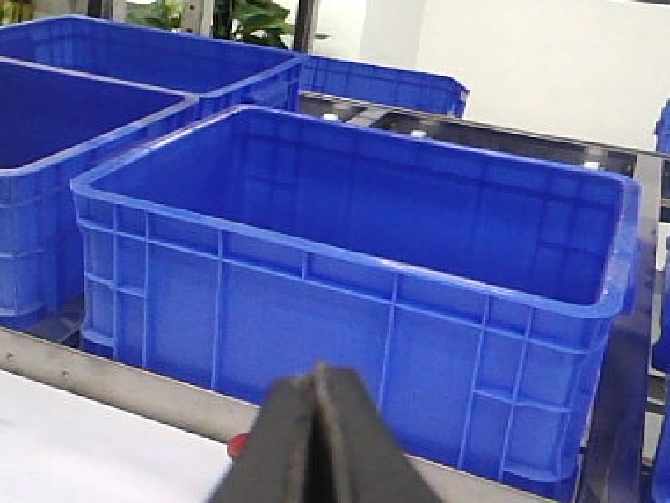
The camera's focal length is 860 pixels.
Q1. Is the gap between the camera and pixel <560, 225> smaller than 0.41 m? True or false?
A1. false

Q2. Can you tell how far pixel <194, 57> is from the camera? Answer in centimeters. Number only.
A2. 129.4

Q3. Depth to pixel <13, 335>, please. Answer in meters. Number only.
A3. 0.748

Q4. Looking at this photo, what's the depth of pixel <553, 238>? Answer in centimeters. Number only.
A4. 86.7

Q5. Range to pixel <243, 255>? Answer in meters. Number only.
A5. 0.644

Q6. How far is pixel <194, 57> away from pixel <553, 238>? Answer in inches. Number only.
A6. 26.3

